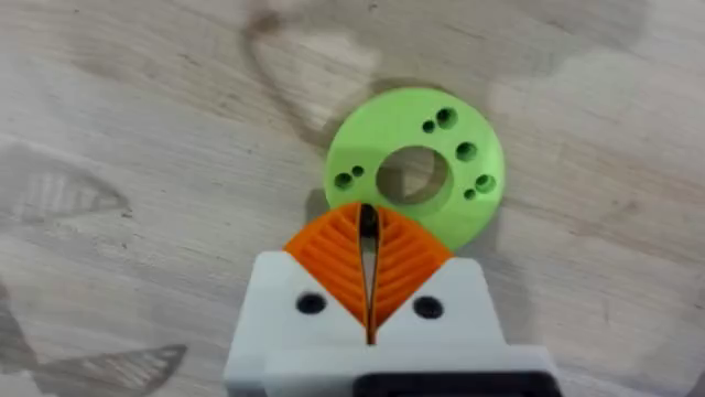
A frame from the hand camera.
1. Is the gap between the camera and the spot at [139, 35] smaller than 100 millimeters?
no
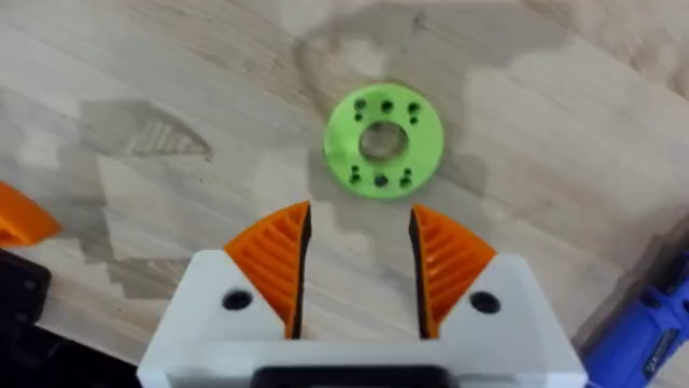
2. Is the gap between the camera and the spot at [558, 190] smaller than 530 millimeters?
yes
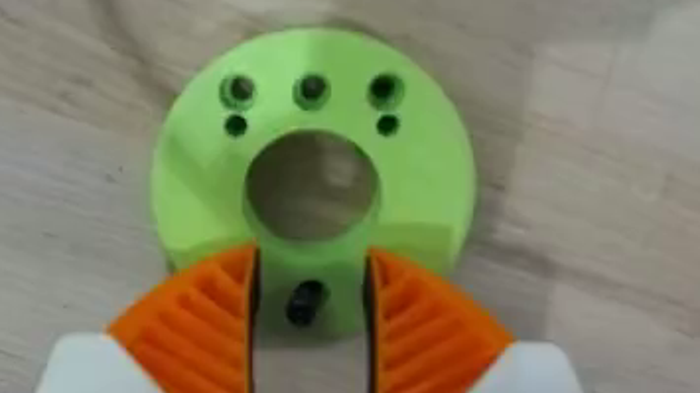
3. Is the gap between the camera and the spot at [71, 206] smaller than 100 millimeters?
no
